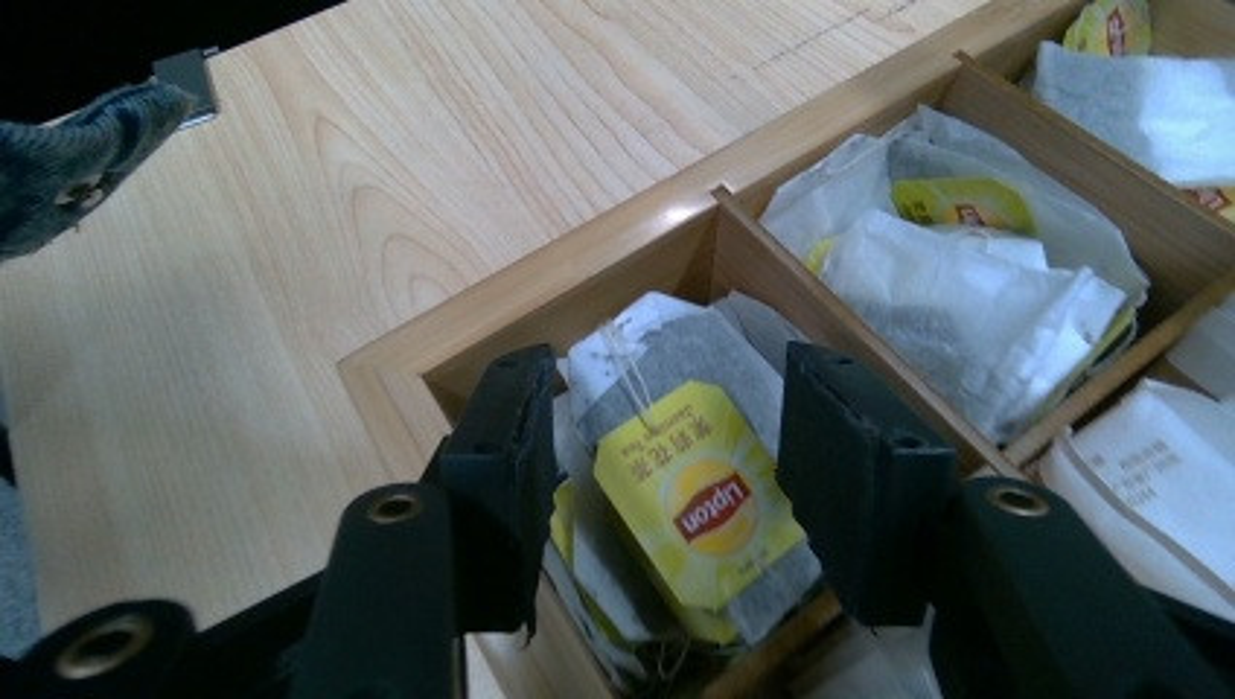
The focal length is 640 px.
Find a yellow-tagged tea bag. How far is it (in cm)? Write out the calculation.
Location: (683, 461)
Edge pixels: (645, 411), (752, 581)
Apparent span = sqrt((752 - 645)**2 + (581 - 411)**2) = 201 px
Real span ~ 3.2 cm
Depth = focal length * real span / apparent span = 640 * 3.2 / 201 = 10.2 cm
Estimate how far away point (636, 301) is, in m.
0.131
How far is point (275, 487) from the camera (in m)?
0.181
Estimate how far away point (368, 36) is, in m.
0.281
